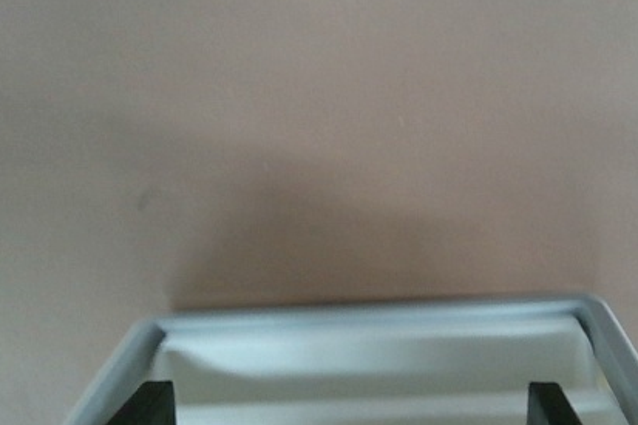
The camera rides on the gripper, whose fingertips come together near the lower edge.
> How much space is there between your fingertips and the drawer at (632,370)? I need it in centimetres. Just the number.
18.8
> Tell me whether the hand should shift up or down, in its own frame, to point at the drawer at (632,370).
down
